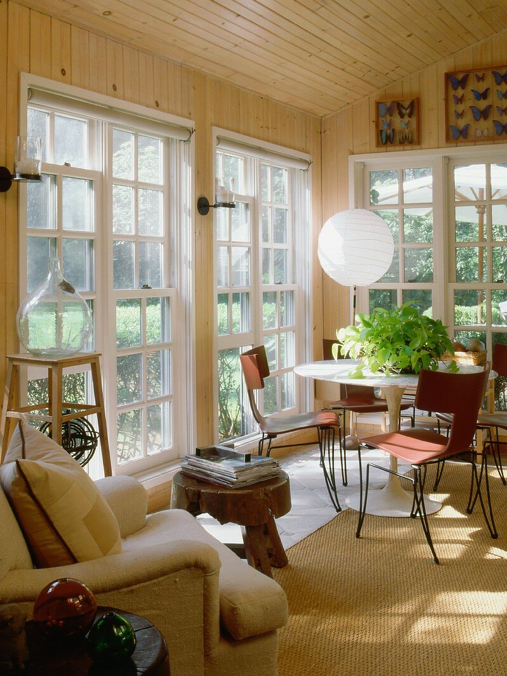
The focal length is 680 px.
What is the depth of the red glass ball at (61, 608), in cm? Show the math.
Endpoints: (33, 608), (97, 608)
Actual span ≈ 12.7 cm
Span in pixels = 97 − 33 = 64 px
Depth = focal length × actual span / span in pixels = 680 × 12.7 / 64 = 134.9 cm
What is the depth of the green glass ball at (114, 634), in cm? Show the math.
Endpoints: (111, 611), (111, 664)
Actual span ≈ 10.1 cm
Span in pixels = 664 − 611 = 53 px
Depth = focal length × actual span / span in pixels = 680 × 10.1 / 53 = 129.6 cm
